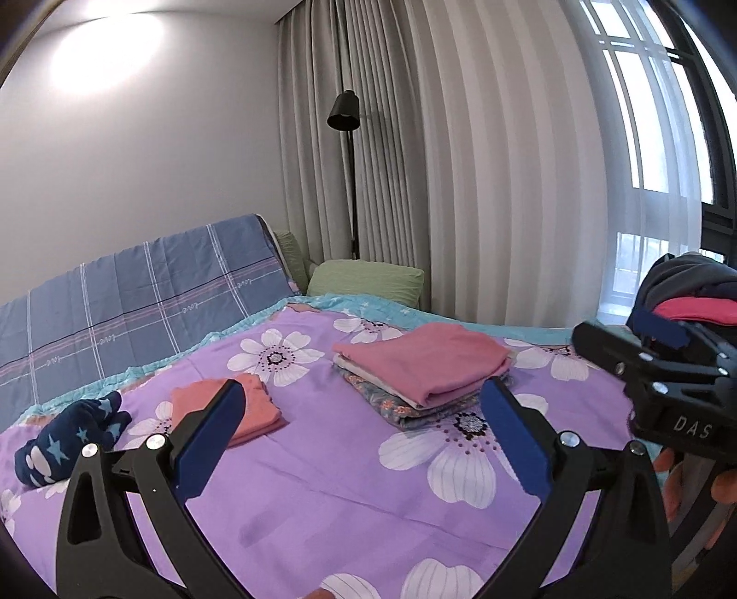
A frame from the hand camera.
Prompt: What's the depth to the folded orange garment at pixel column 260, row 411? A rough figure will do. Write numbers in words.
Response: forty-one centimetres

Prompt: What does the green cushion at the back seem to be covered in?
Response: Fabric

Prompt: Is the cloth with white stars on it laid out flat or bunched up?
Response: Bunched up

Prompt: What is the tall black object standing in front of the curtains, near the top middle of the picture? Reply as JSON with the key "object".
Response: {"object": "floor lamp"}

